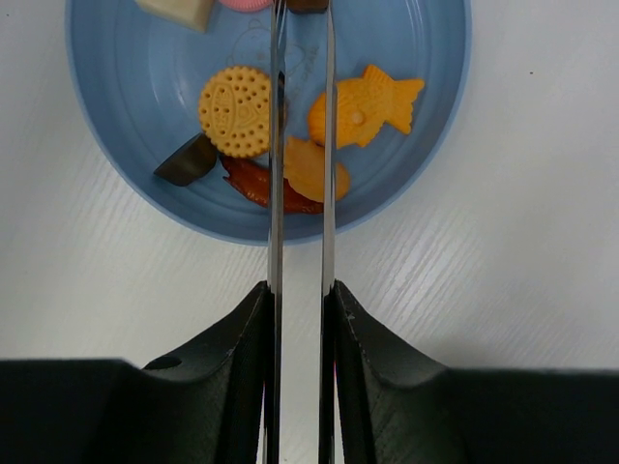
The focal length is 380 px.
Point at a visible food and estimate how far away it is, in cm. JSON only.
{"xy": [372, 101], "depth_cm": 19.4}
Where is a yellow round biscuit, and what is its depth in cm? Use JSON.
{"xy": [233, 105], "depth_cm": 20.1}
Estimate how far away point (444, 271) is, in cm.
23.1
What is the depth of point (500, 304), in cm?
23.5
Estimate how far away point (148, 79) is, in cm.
20.9
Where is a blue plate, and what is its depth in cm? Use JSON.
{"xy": [140, 68], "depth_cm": 20.7}
